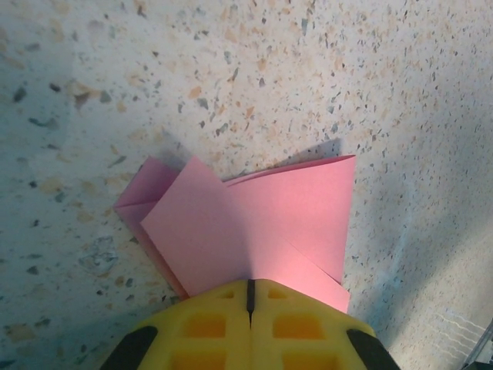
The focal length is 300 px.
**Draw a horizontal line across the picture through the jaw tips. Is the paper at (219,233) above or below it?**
The paper at (219,233) appears above the jaw tips in the picture.

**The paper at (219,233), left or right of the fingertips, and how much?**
Maybe 8 mm left.

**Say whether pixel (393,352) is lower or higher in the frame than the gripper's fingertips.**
In the frame, pixel (393,352) appears lower than the gripper's fingertips.

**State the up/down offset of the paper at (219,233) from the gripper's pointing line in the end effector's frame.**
Approximately 24 mm up.

